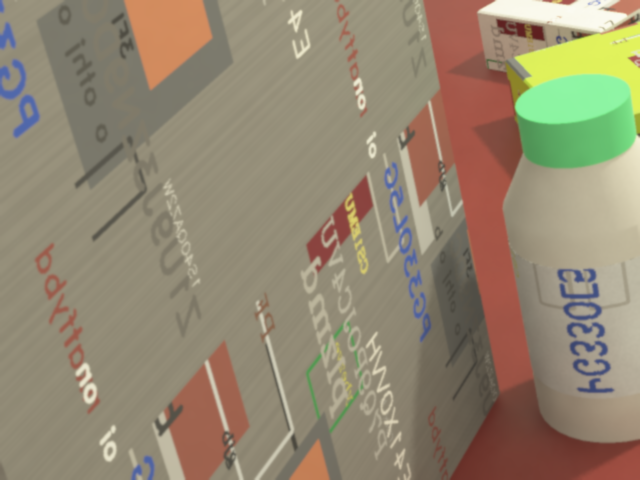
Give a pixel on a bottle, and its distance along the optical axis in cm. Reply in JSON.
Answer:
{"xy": [580, 253], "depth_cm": 40.5}

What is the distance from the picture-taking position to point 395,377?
0.400 meters

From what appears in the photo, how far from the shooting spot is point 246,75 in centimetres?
33.1

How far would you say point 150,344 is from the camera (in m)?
0.302

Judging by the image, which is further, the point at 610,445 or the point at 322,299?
the point at 610,445

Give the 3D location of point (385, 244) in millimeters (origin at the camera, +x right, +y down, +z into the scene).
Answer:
(16, 1, 392)

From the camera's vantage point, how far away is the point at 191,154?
0.313 m

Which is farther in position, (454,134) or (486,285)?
(454,134)

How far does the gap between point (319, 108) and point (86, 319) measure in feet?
0.319

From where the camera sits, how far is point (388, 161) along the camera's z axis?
392 mm

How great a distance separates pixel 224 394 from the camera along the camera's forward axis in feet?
1.073

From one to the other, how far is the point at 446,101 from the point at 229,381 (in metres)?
0.354

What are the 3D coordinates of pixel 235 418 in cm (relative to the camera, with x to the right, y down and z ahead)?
(-1.8, 3.8, 33.1)

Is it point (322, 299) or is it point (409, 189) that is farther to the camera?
point (409, 189)

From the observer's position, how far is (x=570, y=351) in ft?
1.385

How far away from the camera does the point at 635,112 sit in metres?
0.550

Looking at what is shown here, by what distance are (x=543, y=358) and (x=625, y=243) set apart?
0.046 metres

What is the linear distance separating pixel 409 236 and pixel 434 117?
0.034 m
